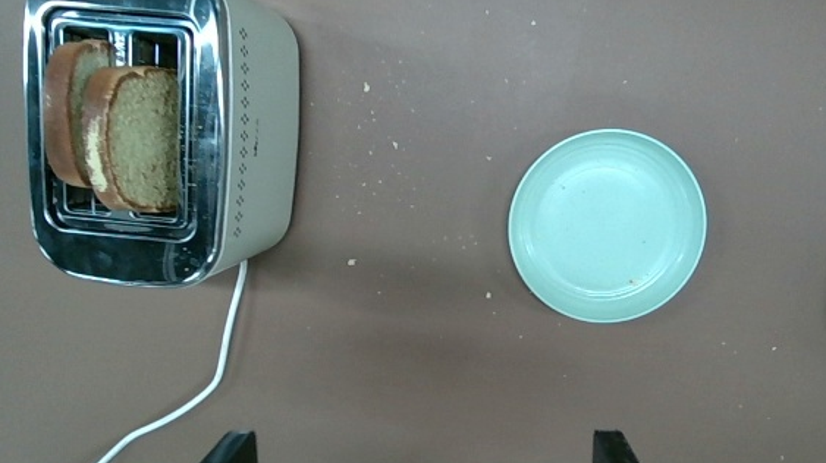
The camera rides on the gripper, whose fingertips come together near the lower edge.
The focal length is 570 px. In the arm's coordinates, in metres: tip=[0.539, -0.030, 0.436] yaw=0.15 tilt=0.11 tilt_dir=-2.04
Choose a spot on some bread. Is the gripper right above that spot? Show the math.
Bread: at (129, 103)
Going straight down, the gripper lands at: (479, 212)
Offset right in the picture: about -0.235 m
Offset up in the picture: about 0.110 m
Picture right, in the arm's axes = (cos(yaw), sin(yaw)) = (cos(0.15), sin(0.15)) = (0.989, 0.149)
Picture up, in the arm's axes = (-sin(yaw), cos(yaw)) = (-0.149, 0.989)
Move = offset right * picture right + offset up * picture up = -0.235 * (0.989, 0.149) + 0.110 * (-0.149, 0.989) = (-0.249, 0.074) m
Goal = tip + move = (0.539, -0.030) + (-0.249, 0.074) = (0.290, 0.044) m
Length of the move = sqrt((-0.249)^2 + 0.074^2) = 0.260 m
Lined up (within 0.02 m)? 0.260 >= 0.02, so no
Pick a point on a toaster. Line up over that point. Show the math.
Toaster: at (162, 12)
Going straight down, the gripper lands at: (479, 212)
Offset right in the picture: about -0.219 m
Offset up in the picture: about 0.175 m
Picture right, in the arm's axes = (cos(yaw), sin(yaw)) = (cos(0.15), sin(0.15)) = (0.989, 0.149)
Picture up, in the arm's axes = (-sin(yaw), cos(yaw)) = (-0.149, 0.989)
Move = offset right * picture right + offset up * picture up = -0.219 * (0.989, 0.149) + 0.175 * (-0.149, 0.989) = (-0.243, 0.140) m
Goal = tip + move = (0.539, -0.030) + (-0.243, 0.140) = (0.296, 0.110) m
Length of the move = sqrt((-0.243)^2 + 0.140^2) = 0.280 m
Lined up before moving (within 0.02 m)? 0.280 >= 0.02, so no
